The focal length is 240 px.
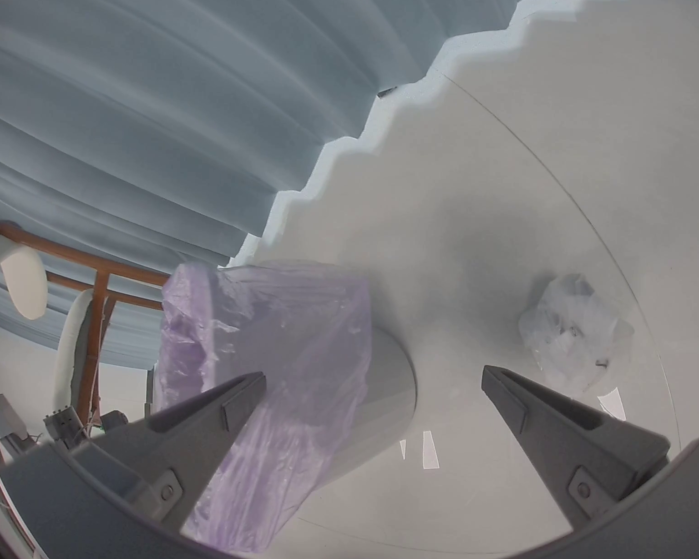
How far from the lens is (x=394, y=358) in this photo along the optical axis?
28.7 cm

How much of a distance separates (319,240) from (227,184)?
1.020ft

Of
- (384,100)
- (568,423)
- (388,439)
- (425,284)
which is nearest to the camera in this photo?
(568,423)

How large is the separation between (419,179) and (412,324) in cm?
22.8

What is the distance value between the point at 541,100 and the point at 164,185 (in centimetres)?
76.6

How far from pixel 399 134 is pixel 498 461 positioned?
1.748 ft

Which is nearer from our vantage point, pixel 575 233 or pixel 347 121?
pixel 575 233

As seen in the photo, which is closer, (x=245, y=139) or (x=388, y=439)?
(x=388, y=439)

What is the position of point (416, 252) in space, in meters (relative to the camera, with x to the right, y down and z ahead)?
(0.096, -0.038, 0.328)

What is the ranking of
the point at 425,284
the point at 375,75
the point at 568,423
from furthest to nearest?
the point at 375,75 → the point at 425,284 → the point at 568,423

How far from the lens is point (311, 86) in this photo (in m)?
0.356

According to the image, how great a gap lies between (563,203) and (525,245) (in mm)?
71

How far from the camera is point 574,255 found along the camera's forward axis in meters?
0.184

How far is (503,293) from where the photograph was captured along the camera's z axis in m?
0.235

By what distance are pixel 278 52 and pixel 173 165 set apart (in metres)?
0.358

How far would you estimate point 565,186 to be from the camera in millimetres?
197

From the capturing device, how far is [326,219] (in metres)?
0.481

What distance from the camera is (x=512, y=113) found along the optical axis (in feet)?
0.841

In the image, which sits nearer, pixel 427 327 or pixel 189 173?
pixel 427 327

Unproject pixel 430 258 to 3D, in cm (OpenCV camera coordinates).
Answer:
(11.1, -2.8, 31.0)

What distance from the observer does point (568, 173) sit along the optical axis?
0.642 ft

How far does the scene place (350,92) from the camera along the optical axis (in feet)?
1.277

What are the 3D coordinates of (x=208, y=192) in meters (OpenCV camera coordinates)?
(-0.360, -0.211, 0.525)
